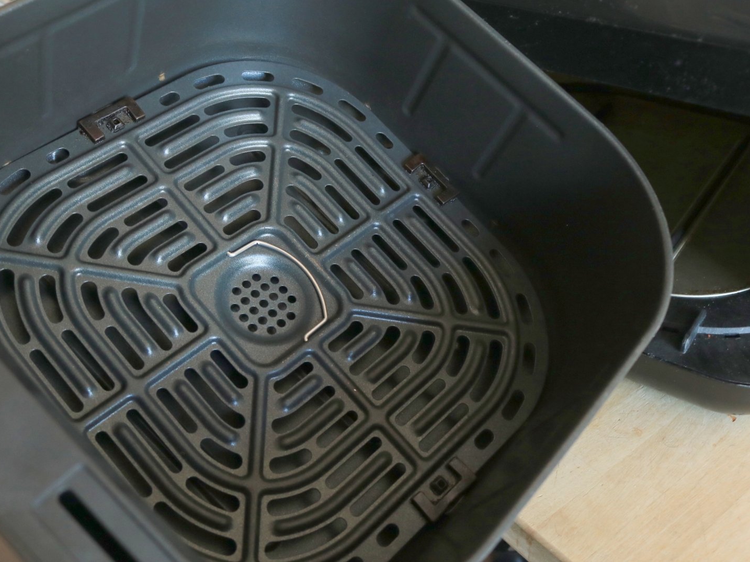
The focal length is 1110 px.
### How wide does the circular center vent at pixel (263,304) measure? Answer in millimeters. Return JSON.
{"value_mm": 25}

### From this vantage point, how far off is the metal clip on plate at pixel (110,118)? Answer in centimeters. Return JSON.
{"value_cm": 41.5}

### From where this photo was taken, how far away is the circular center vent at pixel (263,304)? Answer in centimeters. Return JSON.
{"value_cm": 39.7}

